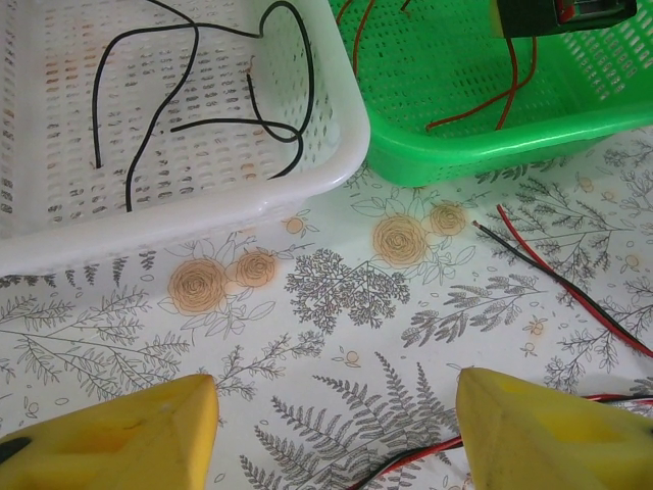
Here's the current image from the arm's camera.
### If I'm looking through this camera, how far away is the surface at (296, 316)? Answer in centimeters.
The depth is 27.0 cm.

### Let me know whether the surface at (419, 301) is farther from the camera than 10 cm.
Yes.

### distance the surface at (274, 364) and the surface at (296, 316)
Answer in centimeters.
That's roughly 3.4 cm.

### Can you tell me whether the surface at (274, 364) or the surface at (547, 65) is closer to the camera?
The surface at (274, 364).

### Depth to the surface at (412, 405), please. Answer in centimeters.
It's roughly 25.1 cm from the lens.

